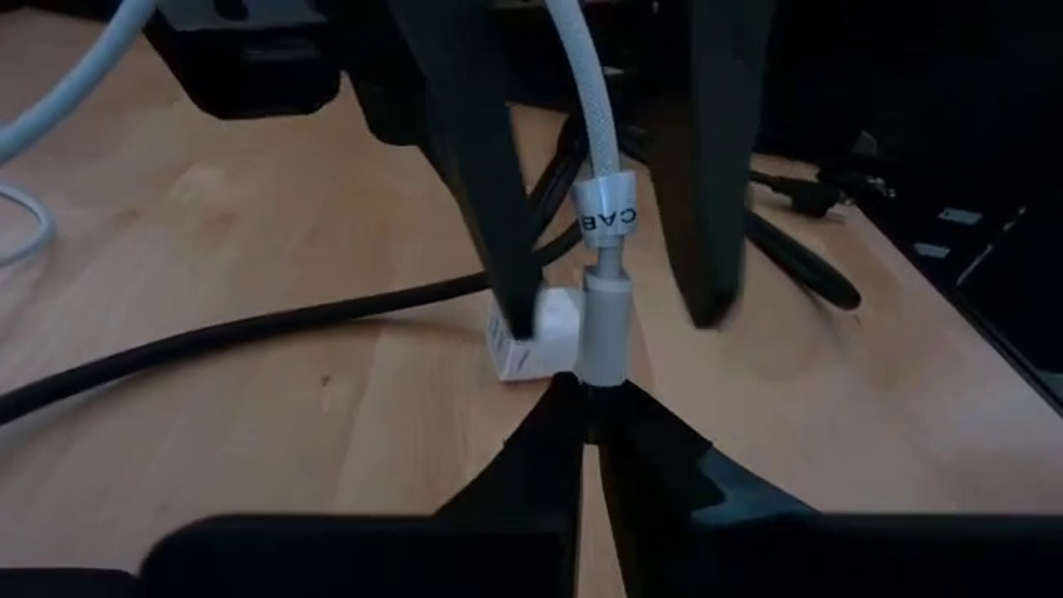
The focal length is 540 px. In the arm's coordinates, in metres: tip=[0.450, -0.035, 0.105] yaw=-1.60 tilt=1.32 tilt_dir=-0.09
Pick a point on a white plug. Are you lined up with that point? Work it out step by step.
White plug: pixel (600, 374)
Where the gripper would land if it went straight down: (585, 398)
Offset right in the picture ≈ -0.001 m
Offset up in the picture ≈ -0.005 m (measured parallel to the ground, though from here the point appears above the landing spot)
Picture right, in the arm's axes = (cos(yaw), sin(yaw)) = (cos(-1.60), sin(-1.60)) = (-0.029, -1.000)
Picture up, in the arm's axes = (-sin(yaw), cos(yaw)) = (1.000, -0.029)
Move = offset right * picture right + offset up * picture up = -0.001 * (-0.029, -1.000) + (-0.005) * (1.000, -0.029) = (-0.005, 0.001) m
Goal = tip + move = (0.450, -0.035) + (-0.005, 0.001) = (0.445, -0.034) m
Length of the move = sqrt((-0.005)^2 + 0.001^2) = 0.005 m
Lined up (within 0.02 m)? 0.005 < 0.02, so yes
